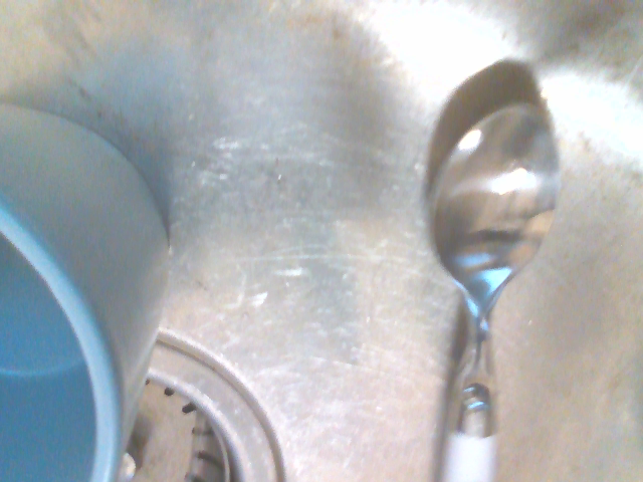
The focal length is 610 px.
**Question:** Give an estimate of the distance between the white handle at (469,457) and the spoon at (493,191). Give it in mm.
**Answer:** 88 mm

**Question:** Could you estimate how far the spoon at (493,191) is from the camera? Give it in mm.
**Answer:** 161 mm

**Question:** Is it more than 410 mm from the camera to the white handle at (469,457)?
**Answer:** no

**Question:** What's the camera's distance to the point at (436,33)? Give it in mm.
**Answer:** 158 mm

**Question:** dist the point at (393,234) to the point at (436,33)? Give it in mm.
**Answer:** 55 mm

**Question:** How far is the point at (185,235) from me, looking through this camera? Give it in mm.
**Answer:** 171 mm

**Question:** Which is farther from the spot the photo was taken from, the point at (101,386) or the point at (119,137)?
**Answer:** the point at (119,137)

